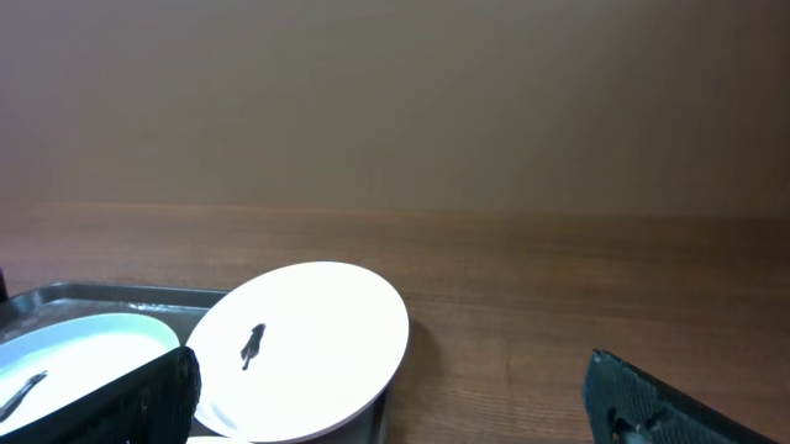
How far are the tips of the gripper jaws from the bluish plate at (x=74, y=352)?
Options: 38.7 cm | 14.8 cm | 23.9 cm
38.7 cm
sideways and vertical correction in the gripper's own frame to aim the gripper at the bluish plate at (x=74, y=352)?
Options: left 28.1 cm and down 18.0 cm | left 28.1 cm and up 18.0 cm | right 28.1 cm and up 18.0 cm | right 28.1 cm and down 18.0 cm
left 28.1 cm and down 18.0 cm
